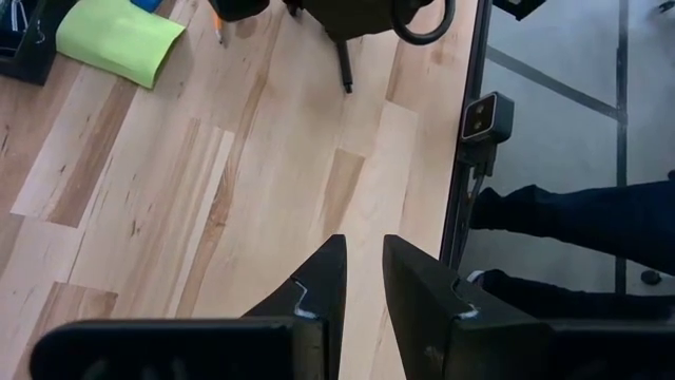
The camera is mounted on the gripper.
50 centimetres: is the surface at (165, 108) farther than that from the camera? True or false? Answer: False
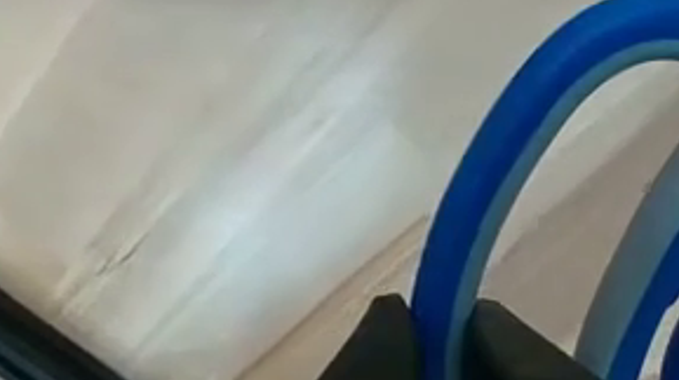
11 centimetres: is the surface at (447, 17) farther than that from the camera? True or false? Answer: True
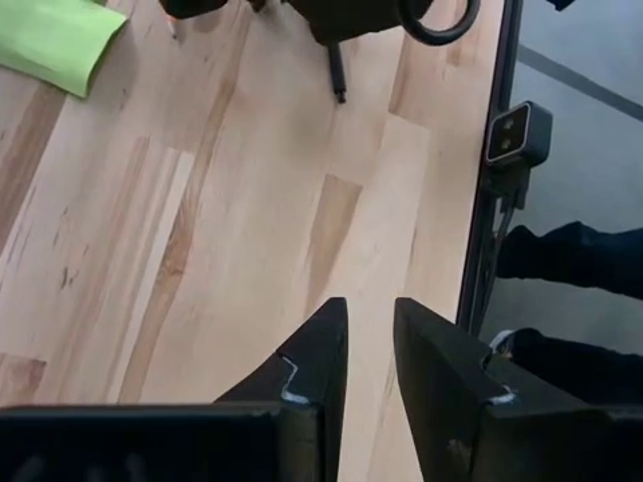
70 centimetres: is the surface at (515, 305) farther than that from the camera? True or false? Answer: True
